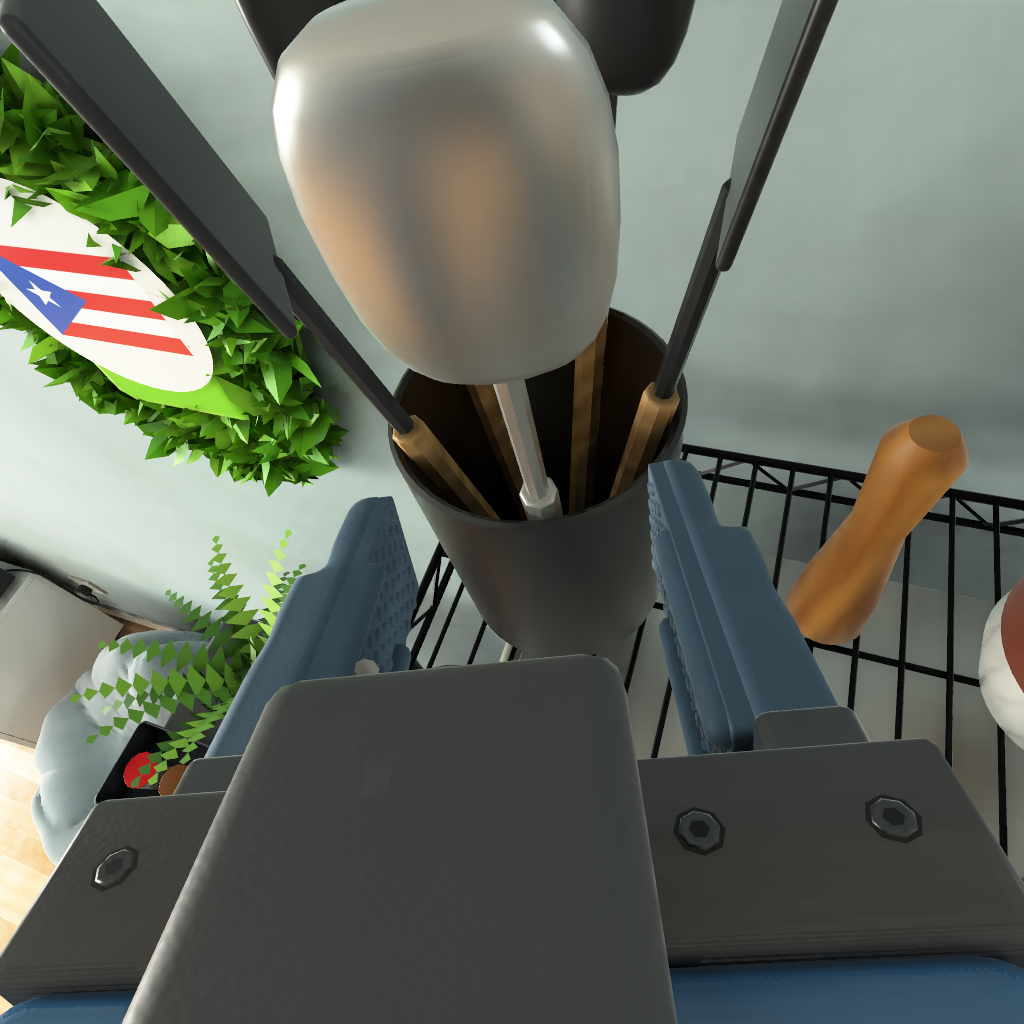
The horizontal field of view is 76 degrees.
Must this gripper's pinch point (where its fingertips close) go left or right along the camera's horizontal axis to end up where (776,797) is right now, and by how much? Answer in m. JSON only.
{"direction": "right", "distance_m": 0.023}

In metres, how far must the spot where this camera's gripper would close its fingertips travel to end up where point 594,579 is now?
0.13

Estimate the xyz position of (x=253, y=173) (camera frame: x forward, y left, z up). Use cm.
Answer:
(42.1, 16.6, 21.8)

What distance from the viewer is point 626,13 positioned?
193 millimetres

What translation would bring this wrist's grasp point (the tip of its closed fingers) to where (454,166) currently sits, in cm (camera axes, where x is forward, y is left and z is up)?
(-6.3, 1.2, 5.4)

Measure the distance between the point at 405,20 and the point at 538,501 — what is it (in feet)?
0.53

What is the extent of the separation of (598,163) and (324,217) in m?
0.04

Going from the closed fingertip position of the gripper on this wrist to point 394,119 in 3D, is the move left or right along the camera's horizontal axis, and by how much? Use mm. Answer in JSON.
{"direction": "left", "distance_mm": 19}

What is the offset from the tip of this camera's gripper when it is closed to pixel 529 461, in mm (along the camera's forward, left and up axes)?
(42, -2, 19)

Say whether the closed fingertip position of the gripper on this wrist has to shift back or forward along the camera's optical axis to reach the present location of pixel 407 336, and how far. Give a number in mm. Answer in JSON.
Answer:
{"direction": "back", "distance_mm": 24}

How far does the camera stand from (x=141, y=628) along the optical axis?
7.396ft

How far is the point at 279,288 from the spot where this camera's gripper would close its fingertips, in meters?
0.10

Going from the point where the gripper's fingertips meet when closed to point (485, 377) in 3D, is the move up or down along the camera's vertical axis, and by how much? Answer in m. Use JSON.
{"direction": "up", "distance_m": 0.035}

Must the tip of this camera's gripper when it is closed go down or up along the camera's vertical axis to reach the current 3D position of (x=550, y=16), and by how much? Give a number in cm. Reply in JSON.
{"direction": "up", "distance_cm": 6.7}

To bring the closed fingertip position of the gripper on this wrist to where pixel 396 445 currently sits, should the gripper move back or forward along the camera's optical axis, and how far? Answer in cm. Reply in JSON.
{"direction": "forward", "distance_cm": 11.0}

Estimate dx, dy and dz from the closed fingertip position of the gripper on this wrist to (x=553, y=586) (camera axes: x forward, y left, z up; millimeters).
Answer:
(123, -14, -28)

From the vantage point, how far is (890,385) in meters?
0.40

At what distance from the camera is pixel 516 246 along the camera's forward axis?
4.37 inches

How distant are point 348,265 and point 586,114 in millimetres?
47

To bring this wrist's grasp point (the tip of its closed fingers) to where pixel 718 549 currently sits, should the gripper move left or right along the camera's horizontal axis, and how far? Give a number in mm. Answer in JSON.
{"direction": "right", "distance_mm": 33}
